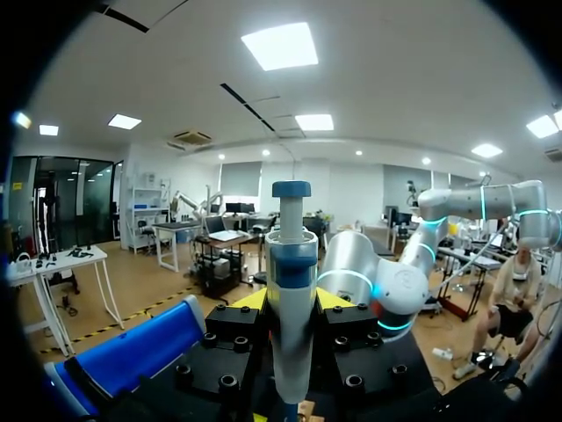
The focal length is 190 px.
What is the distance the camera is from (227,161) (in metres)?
5.578

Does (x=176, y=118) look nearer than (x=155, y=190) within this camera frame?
Yes

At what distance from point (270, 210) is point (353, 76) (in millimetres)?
4553

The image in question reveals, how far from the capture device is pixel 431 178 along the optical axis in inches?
176.54

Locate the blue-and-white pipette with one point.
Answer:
(291,264)

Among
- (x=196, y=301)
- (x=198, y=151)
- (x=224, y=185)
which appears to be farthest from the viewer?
(x=224, y=185)

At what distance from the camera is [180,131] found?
3.057m

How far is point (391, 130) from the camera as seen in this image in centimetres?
275.1

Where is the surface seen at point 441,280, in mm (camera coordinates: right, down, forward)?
(2920, 1166, 2569)

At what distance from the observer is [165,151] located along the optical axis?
401.5cm

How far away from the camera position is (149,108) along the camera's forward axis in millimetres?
1899

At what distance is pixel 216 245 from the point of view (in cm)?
184.9

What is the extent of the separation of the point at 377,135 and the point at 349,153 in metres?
1.185

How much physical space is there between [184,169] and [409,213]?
6790mm

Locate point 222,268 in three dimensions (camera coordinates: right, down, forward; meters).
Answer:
(-0.967, 0.708, 2.507)

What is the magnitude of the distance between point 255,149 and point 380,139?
9.685 ft

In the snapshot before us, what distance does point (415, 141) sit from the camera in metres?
2.904

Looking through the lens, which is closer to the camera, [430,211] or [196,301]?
[196,301]
